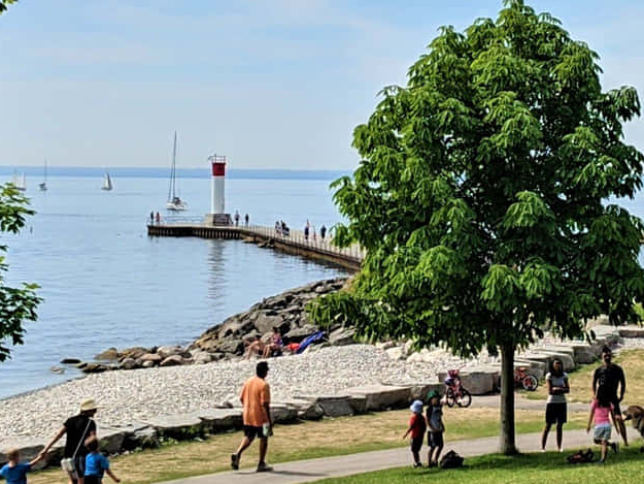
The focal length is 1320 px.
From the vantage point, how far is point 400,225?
802 inches

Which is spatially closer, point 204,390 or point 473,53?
point 473,53

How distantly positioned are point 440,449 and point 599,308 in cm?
331

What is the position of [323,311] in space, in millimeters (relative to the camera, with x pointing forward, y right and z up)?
(20420, 9, -1058)

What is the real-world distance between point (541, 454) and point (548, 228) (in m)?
3.90

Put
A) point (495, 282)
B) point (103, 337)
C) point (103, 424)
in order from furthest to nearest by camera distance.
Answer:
point (103, 337) > point (103, 424) > point (495, 282)

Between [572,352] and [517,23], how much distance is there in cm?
1652

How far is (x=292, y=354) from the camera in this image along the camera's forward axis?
4756 cm

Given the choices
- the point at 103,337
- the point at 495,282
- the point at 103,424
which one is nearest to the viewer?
the point at 495,282

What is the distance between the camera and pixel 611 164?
19.5 m

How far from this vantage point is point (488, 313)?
65.5 ft

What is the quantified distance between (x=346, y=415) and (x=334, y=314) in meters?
7.93

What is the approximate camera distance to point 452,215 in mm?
19537

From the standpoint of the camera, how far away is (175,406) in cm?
3388

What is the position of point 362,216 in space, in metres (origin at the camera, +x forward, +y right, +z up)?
(20.78, 0.63, 0.41)

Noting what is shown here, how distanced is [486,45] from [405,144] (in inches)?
89.0

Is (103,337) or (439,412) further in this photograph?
(103,337)

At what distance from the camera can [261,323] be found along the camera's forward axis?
6037cm

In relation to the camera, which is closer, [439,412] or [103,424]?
[439,412]

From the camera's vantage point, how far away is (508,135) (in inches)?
766

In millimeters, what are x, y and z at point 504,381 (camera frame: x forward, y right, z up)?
(21158, 2892, -2203)

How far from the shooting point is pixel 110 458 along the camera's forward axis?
2339 cm

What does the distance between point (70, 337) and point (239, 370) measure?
24.2m
